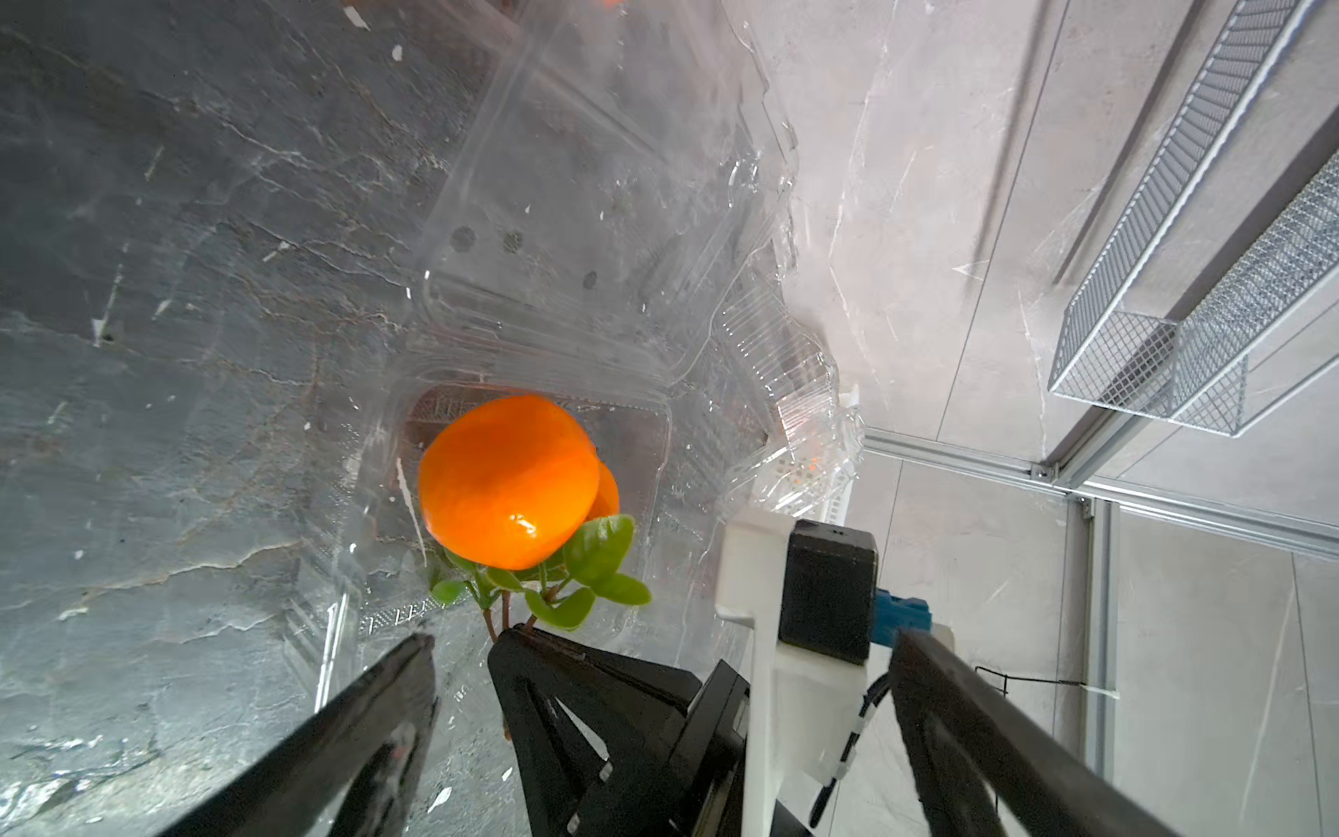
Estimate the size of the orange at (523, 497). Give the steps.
Real size ≈ 5.3 cm
Opposite edges: (450, 424), (566, 540)
Apparent size = √((566 − 450)² + (540 − 424)²) = 164 px
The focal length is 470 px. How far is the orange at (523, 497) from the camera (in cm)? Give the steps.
Distance from the camera = focal length × real size ÷ apparent size = 470 × 5.3 ÷ 164 = 15.2 cm
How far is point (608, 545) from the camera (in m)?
0.180
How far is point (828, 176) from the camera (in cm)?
47.7
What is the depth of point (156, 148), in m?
0.118
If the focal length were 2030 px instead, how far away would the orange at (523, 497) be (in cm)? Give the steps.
Distance from the camera = focal length × real size ÷ apparent size = 2030 × 5.3 ÷ 164 = 65.6 cm
